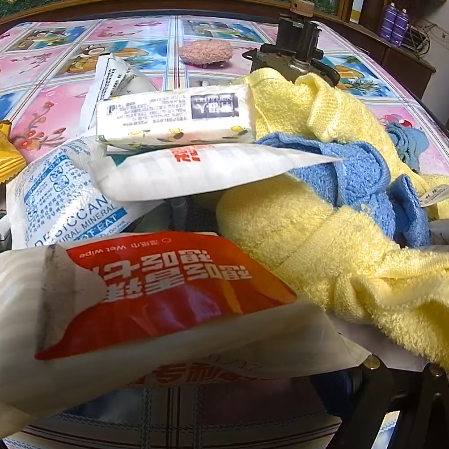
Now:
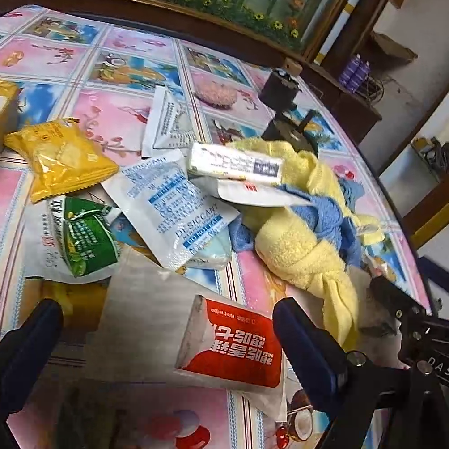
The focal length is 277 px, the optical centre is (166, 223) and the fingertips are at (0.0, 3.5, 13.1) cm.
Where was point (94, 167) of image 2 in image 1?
out of view
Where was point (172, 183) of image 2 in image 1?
[49, 169]
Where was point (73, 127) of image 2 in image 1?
out of view
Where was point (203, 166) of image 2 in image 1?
[112, 131]
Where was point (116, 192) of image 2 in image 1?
[12, 193]
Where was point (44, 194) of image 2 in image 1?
out of view
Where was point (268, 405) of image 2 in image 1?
out of view
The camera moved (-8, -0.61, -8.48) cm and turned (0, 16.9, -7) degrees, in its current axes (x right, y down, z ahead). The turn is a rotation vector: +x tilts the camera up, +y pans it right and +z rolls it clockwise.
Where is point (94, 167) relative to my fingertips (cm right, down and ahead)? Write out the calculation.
Same point in image 1: out of view, so can't triangulate
Depth ≈ 18.2 cm
Right of the camera ≈ -4.9 cm
Down from the camera ≈ -3.9 cm
Offset = (right, down, depth) - fingertips = (-4.9, -3.9, 18.2) - (0.0, 3.5, 13.1) = (-4.9, -7.4, 5.1) cm
Is that point where the fingertips would close? no
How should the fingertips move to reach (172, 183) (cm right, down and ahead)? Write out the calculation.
Same point in image 1: (49, 169)
Lens distortion: large, but it has little effect on this depth
Corrected for the turn = (49, 169) rotated by (0, -16.9, 7) degrees = (-55, 136)
Shift in x = -55 - 172 = -227 px
Pixels from centre = -55 - 166 = -221 px
Depth = (focal length * move right - pixels from centre * move ahead) / shift = (277 * (-8) - (-221) * (-8.48)) / (-227) = (-2216 - 1874.08) / (-227) = -4090.08 / (-227) = 18.0 cm
Right of the camera = (x - centre x) * depth / focal length = (172 - 166) * 18.0 / 277 = 0.4 cm
Down from the camera = (y - centre y) * depth / focal length = (183 - 223) * 18.0 / 277 = -2.6 cm
Offset = (right, down, depth) - fingertips = (0.4, -2.6, 18.0) - (0.0, 3.5, 13.1) = (0.4, -6.1, 4.9) cm
Is that point where the fingertips would close? no
